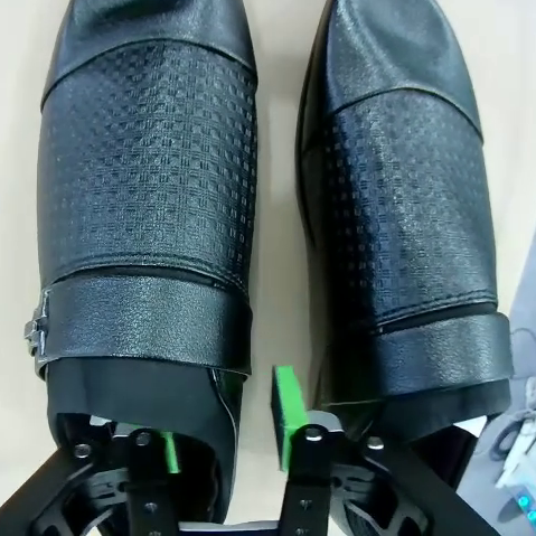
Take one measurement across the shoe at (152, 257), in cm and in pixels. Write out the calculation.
Real size ~ 6.7 cm
Edge pixels: (39, 254), (249, 261)
Size in the image = sqrt((249 - 39)**2 + (261 - 254)**2) = 210 px
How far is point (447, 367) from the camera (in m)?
0.111
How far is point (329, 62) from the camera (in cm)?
13.0
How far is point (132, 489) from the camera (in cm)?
8.0
